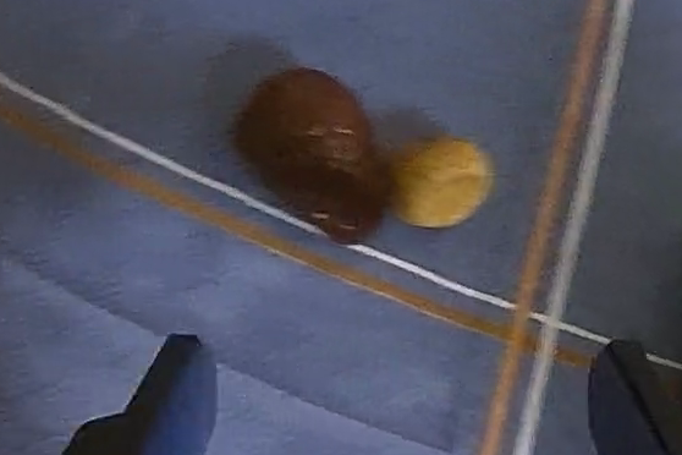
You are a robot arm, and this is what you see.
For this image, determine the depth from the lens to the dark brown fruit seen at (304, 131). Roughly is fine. 0.17 meters
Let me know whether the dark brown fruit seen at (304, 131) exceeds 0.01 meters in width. yes
